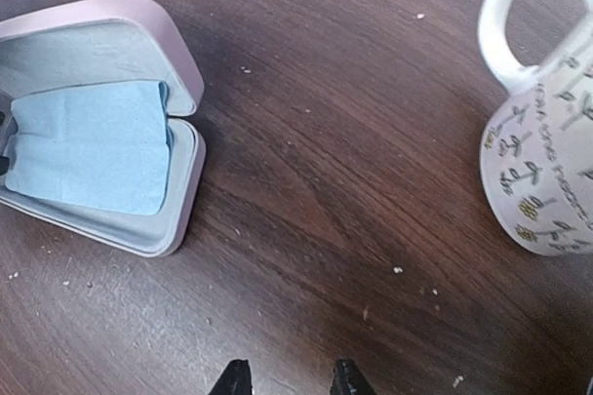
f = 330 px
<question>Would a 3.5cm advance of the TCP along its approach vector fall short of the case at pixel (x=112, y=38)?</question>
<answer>yes</answer>
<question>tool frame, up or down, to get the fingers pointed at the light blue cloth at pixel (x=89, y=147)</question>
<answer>up</answer>
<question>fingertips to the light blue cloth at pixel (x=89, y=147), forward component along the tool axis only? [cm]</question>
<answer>9.9cm</answer>
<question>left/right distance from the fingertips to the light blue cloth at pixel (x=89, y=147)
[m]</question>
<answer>left: 0.114m</answer>
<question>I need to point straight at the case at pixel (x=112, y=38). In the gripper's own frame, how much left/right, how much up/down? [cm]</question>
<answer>left: 7.0cm, up: 10.1cm</answer>
